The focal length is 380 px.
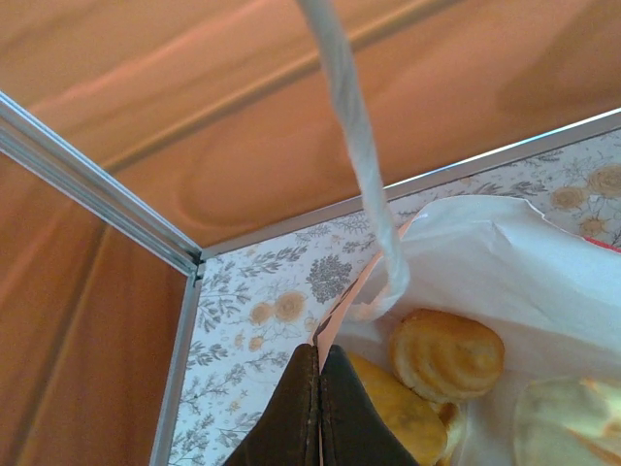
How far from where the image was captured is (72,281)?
1.481ft

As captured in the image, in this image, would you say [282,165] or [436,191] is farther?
[282,165]

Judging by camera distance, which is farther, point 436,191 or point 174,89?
point 436,191

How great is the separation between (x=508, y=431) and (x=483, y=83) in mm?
331

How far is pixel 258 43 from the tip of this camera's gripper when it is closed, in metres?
0.350

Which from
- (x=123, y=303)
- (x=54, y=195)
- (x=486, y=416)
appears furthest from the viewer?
(x=123, y=303)

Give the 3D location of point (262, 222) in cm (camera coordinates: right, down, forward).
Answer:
(-7.4, -1.4, 57.9)

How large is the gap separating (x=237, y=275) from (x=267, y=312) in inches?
3.40

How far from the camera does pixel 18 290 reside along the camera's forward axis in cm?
39.5

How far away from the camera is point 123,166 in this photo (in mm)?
487

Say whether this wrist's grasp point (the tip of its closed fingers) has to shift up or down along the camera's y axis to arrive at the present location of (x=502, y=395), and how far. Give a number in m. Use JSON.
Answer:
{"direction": "down", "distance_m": 0.079}

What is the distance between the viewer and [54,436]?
38.6 cm

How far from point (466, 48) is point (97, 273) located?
1.647ft

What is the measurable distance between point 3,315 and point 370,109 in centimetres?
43.9

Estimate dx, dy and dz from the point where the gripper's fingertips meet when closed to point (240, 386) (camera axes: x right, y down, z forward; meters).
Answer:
(-0.082, 0.142, 0.330)

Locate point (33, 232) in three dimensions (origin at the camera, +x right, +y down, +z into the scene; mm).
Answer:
(-316, 1, 426)

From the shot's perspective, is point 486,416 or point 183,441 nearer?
point 486,416

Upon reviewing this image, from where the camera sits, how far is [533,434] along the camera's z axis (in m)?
0.249

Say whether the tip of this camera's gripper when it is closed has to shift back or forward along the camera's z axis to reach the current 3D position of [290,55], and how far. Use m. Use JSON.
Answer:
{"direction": "forward", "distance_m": 0.281}

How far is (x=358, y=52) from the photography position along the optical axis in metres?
0.375

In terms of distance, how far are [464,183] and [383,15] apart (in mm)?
203

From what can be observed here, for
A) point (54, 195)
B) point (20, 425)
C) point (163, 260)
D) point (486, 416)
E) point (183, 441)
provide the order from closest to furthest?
point (486, 416)
point (20, 425)
point (183, 441)
point (54, 195)
point (163, 260)

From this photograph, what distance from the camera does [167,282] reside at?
0.590 meters

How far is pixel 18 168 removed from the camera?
0.431 meters

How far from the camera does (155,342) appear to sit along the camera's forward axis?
53.4 cm

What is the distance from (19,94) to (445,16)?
0.445 meters

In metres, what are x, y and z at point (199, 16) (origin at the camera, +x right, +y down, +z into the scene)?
(-0.103, -0.198, 0.346)
